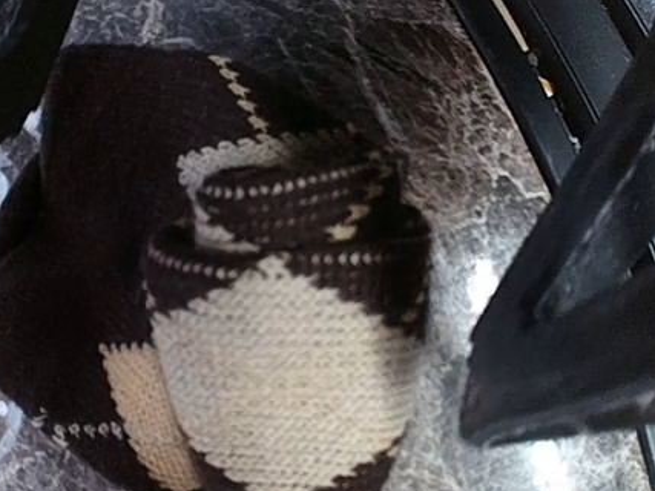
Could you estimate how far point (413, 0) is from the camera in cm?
11.3

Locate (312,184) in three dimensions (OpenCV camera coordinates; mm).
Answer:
(-2, -7, 62)

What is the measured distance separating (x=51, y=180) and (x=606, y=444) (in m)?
0.130

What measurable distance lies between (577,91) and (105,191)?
10.5cm

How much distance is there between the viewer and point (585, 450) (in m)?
0.103

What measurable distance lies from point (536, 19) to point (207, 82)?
0.081m

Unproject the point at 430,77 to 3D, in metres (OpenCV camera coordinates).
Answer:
(0.023, -0.037, 0.111)

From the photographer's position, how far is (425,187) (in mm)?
109

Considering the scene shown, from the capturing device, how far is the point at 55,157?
3.45 inches

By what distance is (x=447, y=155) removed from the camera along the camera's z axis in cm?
10.9

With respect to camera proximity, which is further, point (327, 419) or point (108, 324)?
point (108, 324)

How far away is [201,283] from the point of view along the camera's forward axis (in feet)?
0.199

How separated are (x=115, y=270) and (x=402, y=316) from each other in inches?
2.08

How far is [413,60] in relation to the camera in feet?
0.366

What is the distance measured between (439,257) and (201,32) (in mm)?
73

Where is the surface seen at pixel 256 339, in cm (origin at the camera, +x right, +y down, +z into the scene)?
(-0.8, 1.1, 6.1)

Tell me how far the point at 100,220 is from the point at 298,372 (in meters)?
0.050

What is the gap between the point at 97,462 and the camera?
8.7 cm

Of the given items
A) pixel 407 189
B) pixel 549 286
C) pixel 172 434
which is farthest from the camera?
pixel 407 189

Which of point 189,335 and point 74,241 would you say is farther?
point 74,241

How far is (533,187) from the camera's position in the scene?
0.109 metres

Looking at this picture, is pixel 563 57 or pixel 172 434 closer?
pixel 172 434

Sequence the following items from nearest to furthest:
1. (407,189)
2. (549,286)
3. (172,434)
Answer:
1. (549,286)
2. (172,434)
3. (407,189)
